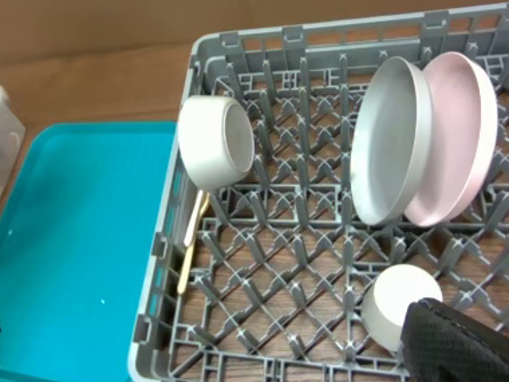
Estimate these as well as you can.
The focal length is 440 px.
**Question:** How far left/right must the TCP travel to sit in line with the round pale pinkish-white plate at <458, 79>? Roughly is fine.
**Answer:** Right 10 inches.

**Question:** How far should I advance the hand so its fingertips are level with the small white cup at <213, 123>? Roughly is fine.
**Answer:** 15 inches.

**Question:** Question for the scene: gripper goes 20 inches ahead in its facing direction — is the round pale pinkish-white plate at <458, 79> still beyond it? (Y/N)
**Answer:** N.

